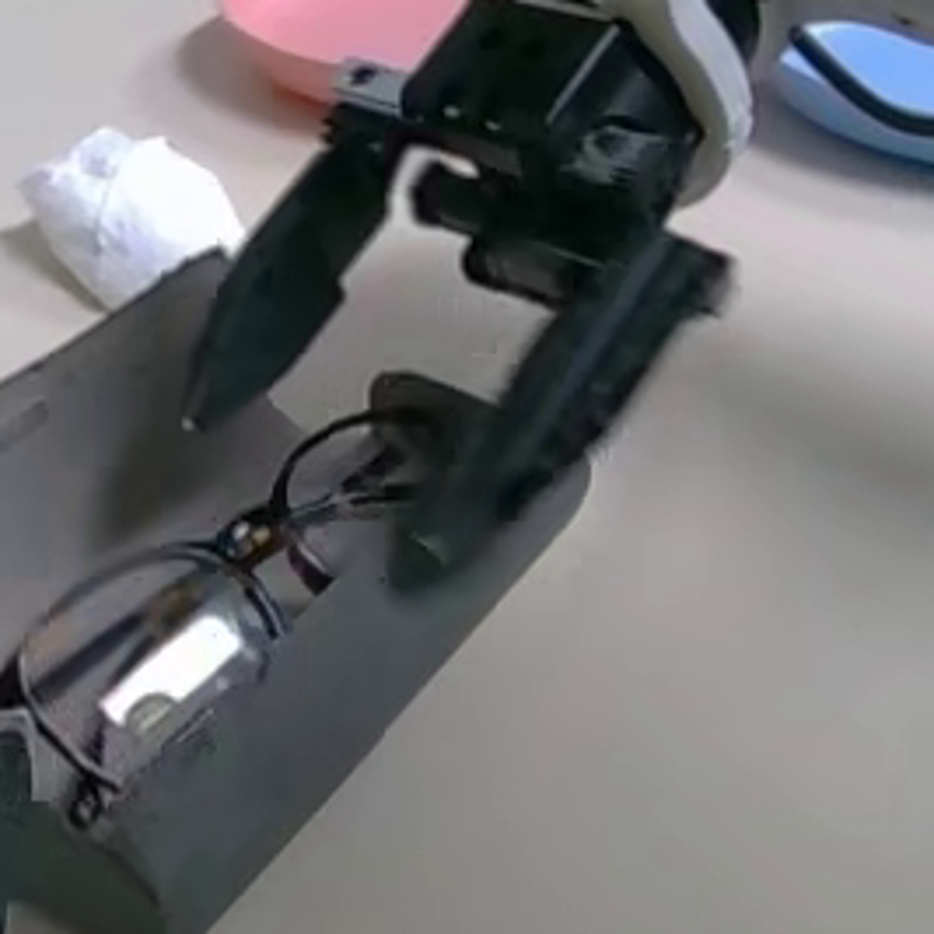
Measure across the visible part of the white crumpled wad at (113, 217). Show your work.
Real size ≈ 5.7 cm
Edge pixels: (47, 250), (207, 171)
Size in the image = √((207 − 47)² + (250 − 171)²) = 178 px
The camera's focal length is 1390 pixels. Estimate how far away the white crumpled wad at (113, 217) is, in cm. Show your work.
Depth = focal length × real size ÷ size in the image = 1390 × 5.7 ÷ 178 = 44.5 cm
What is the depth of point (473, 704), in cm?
28.0
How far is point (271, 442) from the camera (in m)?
0.336
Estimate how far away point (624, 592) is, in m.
0.305
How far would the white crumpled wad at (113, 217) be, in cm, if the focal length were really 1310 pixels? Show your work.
Depth = focal length × real size ÷ size in the image = 1310 × 5.7 ÷ 178 = 41.9 cm
